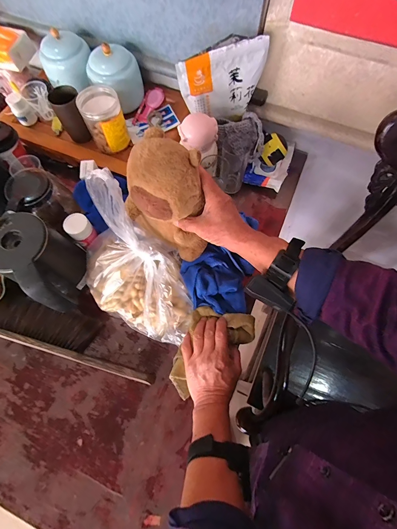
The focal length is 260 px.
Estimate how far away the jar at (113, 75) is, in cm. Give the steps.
Endpoints: (92, 50), (143, 97)
True size ≈ 16.3 cm
Size in pixels = √((143 − 92)² + (97 − 50)²) = 69 px
Depth = focal length × true size / size in pixels = 260 × 16.3 / 69 = 61.4 cm
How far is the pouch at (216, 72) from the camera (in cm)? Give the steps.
Endpoints: (175, 65), (265, 65)
True size ≈ 17.7 cm
Size in pixels = 265 − 175 = 90 px
Depth = focal length × true size / size in pixels = 260 × 17.7 / 90 = 51.1 cm
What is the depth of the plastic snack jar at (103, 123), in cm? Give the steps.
Endpoints: (89, 86), (121, 151)
True size ≈ 16.0 cm
Size in pixels = √((121 − 89)² + (151 − 86)²) = 72 px
Depth = focal length × true size / size in pixels = 260 × 16.0 / 72 = 57.8 cm
